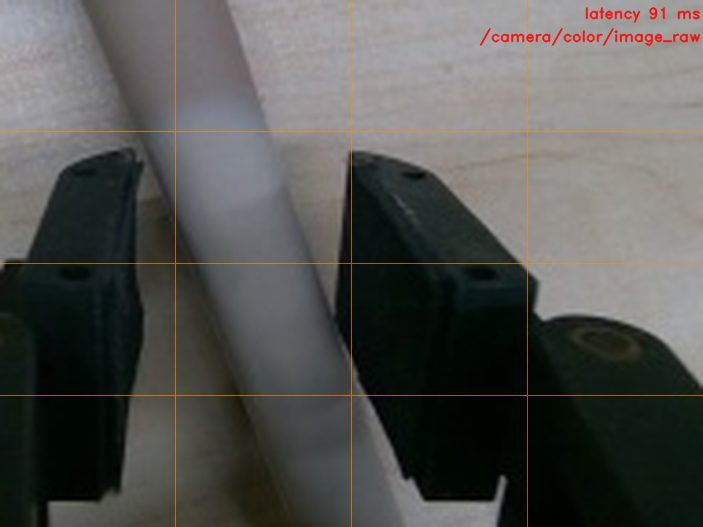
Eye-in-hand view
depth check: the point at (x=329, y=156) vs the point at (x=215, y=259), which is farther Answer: The point at (x=329, y=156) is the more distant one.
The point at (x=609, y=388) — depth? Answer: 7.2 cm, roughly.
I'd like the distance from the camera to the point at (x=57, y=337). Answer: Its depth is about 7.0 cm.
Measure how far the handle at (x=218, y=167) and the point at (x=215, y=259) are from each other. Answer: It's about 1.1 cm.
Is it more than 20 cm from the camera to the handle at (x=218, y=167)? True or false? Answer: false
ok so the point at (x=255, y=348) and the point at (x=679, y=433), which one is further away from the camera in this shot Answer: The point at (x=255, y=348) is farther.
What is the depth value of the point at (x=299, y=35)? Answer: Close to 11.7 cm.
